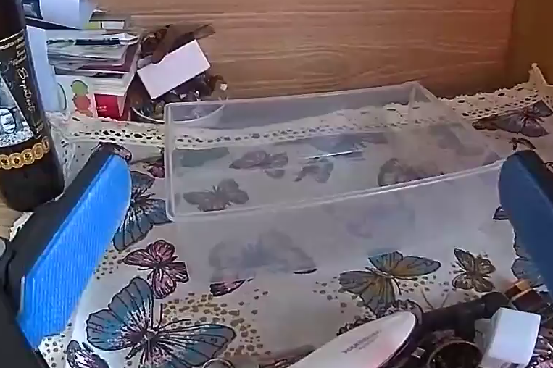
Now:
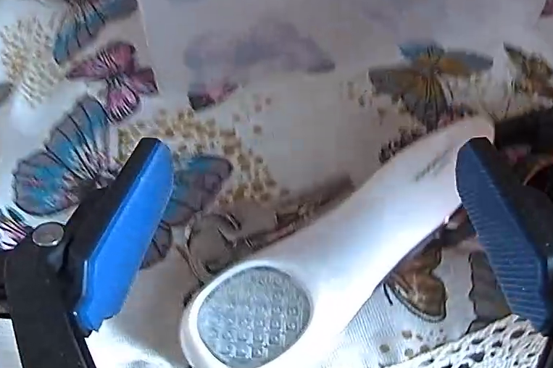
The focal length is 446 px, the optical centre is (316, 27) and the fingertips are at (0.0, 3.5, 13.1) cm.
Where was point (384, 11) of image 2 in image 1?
[362, 225]
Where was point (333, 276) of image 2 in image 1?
out of view
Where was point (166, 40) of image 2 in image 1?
[196, 244]
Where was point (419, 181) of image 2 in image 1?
[347, 352]
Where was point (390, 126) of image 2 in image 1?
[348, 314]
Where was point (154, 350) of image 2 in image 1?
out of view
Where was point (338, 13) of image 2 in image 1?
[326, 228]
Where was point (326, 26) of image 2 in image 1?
[314, 238]
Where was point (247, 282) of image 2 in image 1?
out of view
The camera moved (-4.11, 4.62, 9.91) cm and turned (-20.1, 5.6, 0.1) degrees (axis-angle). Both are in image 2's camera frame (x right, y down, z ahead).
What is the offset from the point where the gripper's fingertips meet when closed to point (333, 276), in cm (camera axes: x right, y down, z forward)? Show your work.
In image 1: out of view, so can't triangulate
Depth by eye ≈ 11.5 cm
Right of the camera ≈ 0.5 cm
Down from the camera ≈ 7.2 cm
Offset = (right, down, depth) - fingertips = (0.5, 7.2, 11.5) - (0.0, 3.5, 13.1) = (0.5, 3.7, -1.6) cm
Between the fingers? no
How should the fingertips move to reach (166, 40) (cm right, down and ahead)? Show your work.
In image 1: (196, 244)
Lens distortion: too large to triangulate
Depth by eye ≈ 18.6 cm
Right of the camera ≈ -6.5 cm
Down from the camera ≈ 0.5 cm
Offset = (right, down, depth) - fingertips = (-6.5, 0.5, 18.6) - (0.0, 3.5, 13.1) = (-6.5, -3.0, 5.5) cm
Between the fingers? no
